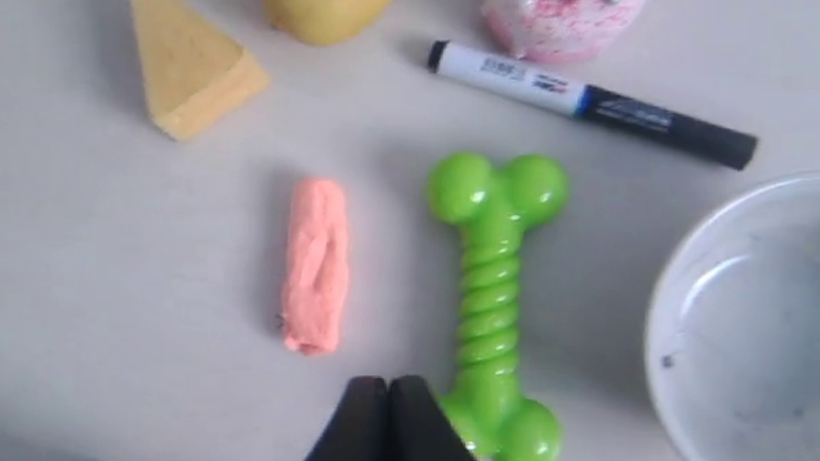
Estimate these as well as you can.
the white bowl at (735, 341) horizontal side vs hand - Right.
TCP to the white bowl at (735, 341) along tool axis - 149 mm.
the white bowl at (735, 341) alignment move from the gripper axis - Right by 146 mm and down by 66 mm.
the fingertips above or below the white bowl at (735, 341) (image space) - Below.
